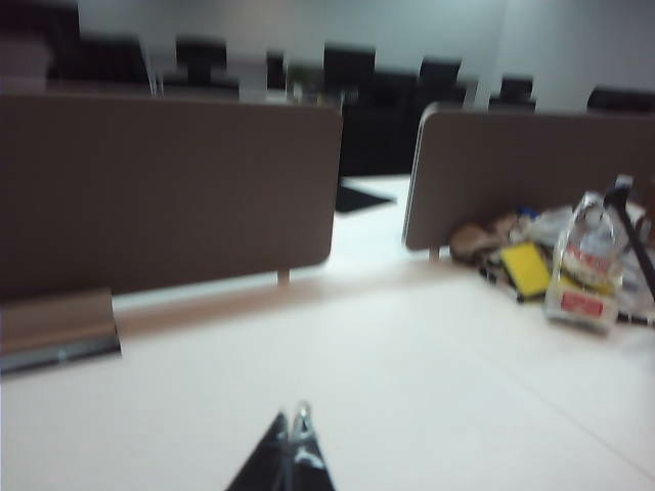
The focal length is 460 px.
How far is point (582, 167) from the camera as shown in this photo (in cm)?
119.7

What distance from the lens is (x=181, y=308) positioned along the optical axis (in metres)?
0.820

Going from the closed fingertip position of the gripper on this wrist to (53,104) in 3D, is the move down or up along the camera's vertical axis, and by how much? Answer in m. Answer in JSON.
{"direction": "up", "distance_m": 0.229}

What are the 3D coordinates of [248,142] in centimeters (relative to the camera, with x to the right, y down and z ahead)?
(-14.8, -17.5, 78.0)

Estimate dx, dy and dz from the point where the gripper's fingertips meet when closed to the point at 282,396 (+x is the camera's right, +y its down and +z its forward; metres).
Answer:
(-0.063, 0.164, 0.532)

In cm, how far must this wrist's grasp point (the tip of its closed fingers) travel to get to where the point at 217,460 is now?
48.8

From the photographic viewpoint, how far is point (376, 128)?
108.83 inches

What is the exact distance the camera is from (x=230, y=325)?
2.557 ft

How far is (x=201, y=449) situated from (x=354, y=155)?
2.388 m

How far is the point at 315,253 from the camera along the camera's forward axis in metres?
0.948

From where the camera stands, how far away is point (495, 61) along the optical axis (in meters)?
4.666

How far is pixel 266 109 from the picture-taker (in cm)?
77.3

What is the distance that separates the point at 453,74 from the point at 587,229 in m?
2.907

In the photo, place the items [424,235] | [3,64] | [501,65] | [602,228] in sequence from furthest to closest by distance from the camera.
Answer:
[501,65] → [3,64] → [424,235] → [602,228]

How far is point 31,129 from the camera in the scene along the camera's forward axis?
625mm

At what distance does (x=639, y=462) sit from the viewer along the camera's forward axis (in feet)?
1.854

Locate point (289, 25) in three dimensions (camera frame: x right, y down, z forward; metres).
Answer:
(-0.380, -1.791, 3.766)

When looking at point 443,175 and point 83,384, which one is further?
point 443,175

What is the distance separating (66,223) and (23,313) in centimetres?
14.6

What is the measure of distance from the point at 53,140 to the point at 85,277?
0.713ft

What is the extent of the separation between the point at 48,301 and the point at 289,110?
18.93 inches

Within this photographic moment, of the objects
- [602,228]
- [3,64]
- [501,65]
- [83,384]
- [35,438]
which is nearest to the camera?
[35,438]

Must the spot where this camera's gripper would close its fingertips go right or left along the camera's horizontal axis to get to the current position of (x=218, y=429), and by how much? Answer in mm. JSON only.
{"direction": "left", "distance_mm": 133}

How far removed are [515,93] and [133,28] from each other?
9.406ft

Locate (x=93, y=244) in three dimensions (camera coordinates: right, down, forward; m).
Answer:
(-0.376, -0.003, 0.724)

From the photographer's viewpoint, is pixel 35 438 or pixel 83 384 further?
pixel 83 384

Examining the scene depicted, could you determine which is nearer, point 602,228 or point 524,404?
point 524,404
